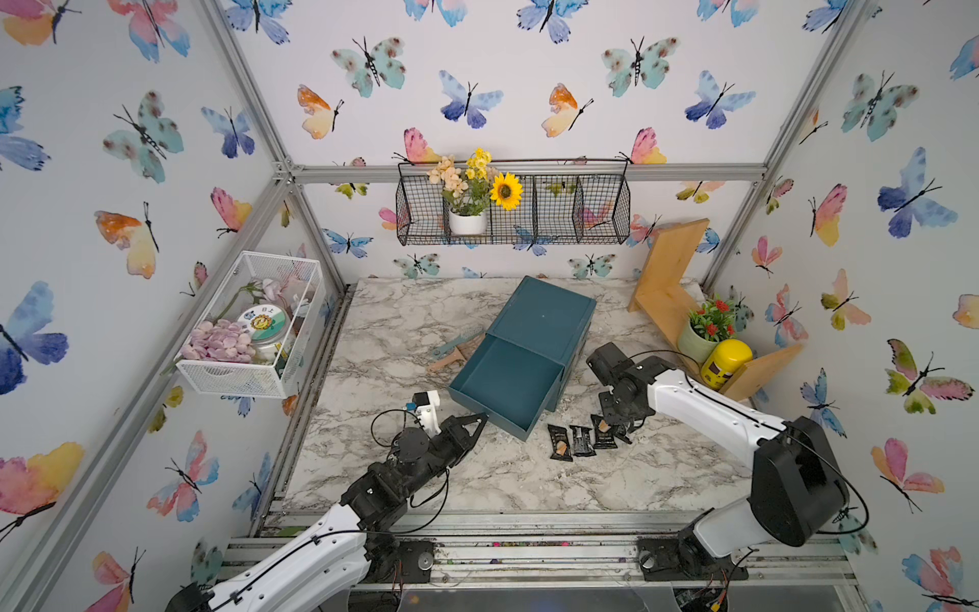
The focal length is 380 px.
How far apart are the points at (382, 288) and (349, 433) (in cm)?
48.3
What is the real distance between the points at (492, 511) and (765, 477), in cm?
55.0
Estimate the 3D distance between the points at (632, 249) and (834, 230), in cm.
48.3
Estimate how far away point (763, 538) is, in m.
0.515
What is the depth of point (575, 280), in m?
1.244
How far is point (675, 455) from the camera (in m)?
0.889
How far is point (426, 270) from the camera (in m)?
1.238
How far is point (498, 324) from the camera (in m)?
0.846
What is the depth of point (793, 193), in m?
0.910
